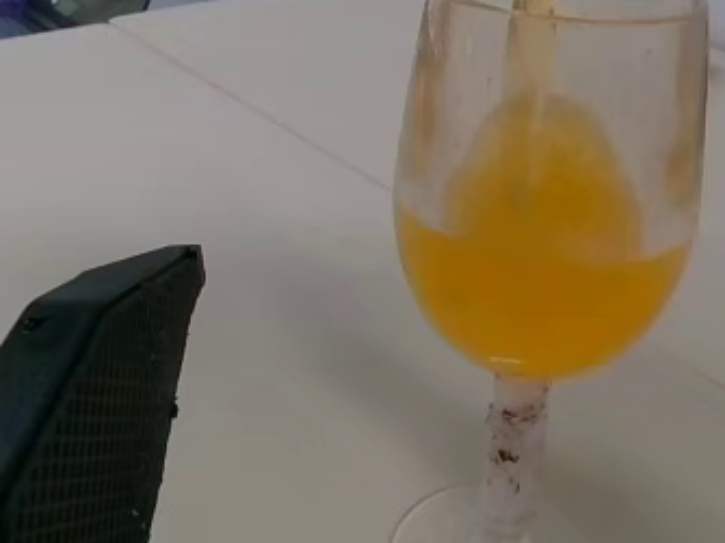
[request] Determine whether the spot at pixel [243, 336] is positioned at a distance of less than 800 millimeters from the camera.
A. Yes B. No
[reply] A
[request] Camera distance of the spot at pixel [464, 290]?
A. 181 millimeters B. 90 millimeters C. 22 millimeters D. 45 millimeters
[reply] A
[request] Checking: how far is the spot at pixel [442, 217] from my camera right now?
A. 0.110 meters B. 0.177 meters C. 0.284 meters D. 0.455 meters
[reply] B
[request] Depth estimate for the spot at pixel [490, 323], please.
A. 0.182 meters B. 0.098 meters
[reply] A
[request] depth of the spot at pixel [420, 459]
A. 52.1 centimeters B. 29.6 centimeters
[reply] B
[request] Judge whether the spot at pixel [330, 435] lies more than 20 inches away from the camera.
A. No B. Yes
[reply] A
